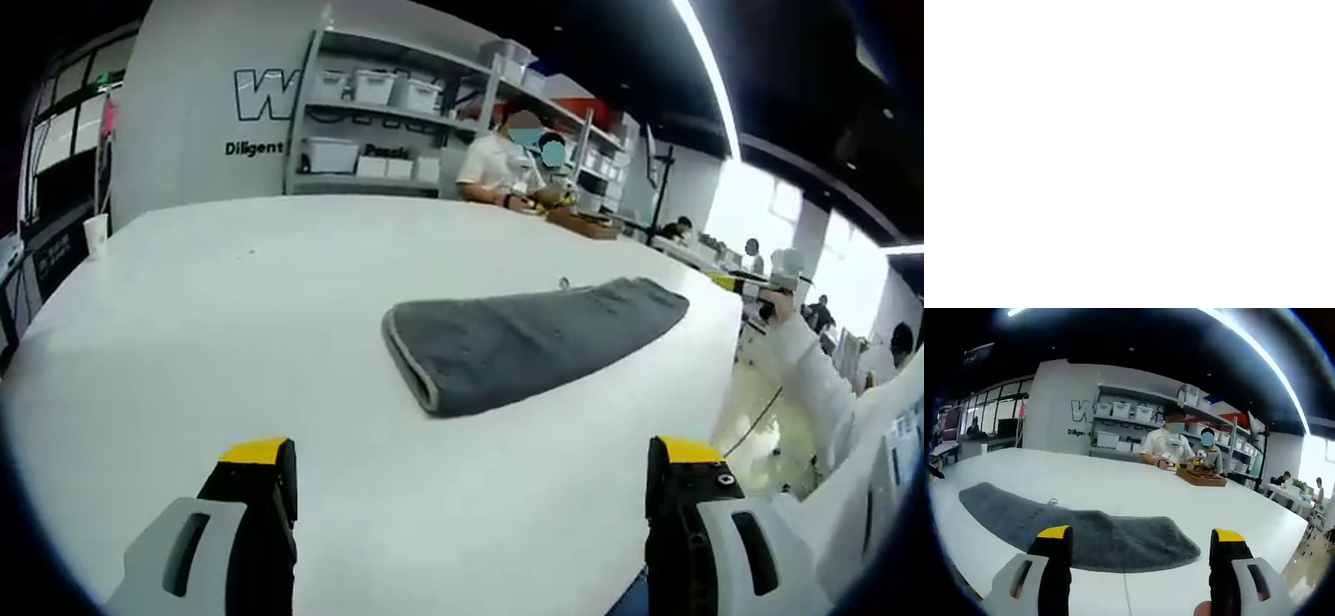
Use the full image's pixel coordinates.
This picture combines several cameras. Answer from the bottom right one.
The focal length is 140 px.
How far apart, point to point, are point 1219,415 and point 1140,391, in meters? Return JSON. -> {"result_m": 2.56}
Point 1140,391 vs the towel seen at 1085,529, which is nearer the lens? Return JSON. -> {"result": "towel seen at 1085,529"}
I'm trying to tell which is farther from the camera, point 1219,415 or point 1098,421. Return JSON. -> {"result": "point 1219,415"}
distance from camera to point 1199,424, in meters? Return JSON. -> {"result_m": 2.42}
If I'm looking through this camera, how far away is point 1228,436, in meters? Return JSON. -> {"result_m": 2.63}
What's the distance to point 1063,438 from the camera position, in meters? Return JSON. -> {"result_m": 2.59}
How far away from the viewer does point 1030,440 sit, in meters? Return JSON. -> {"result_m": 2.30}
